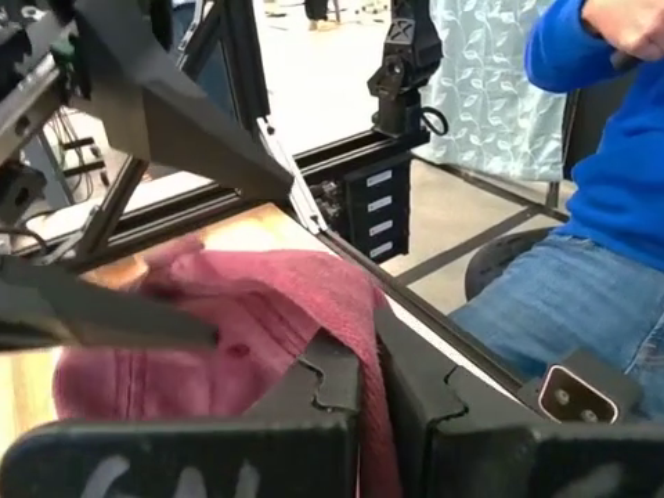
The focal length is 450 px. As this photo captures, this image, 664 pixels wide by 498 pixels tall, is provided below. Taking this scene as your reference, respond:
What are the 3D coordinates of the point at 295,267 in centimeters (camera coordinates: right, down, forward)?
(-0.8, 0.4, 10.1)

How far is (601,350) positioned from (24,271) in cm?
53.7

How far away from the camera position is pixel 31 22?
0.14m

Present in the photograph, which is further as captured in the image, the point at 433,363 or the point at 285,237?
the point at 285,237

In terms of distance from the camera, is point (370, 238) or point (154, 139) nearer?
point (154, 139)

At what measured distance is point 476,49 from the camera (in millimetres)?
2140

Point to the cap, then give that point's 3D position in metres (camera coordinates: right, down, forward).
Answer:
[233, 332], at (-0.028, 0.024, 0.127)

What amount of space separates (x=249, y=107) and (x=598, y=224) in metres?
0.47

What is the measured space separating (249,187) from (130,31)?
5.6 cm

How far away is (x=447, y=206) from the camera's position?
7.114 ft

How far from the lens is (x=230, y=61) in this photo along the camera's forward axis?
1.648 ft

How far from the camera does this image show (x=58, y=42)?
0.13 metres

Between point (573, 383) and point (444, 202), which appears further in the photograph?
point (444, 202)

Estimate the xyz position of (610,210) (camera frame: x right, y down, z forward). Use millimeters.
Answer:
(355, -48, 566)

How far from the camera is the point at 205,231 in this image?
55.1 centimetres

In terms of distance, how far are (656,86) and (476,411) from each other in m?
0.62

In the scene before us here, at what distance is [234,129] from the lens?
5.32 inches

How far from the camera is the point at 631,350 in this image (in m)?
0.47
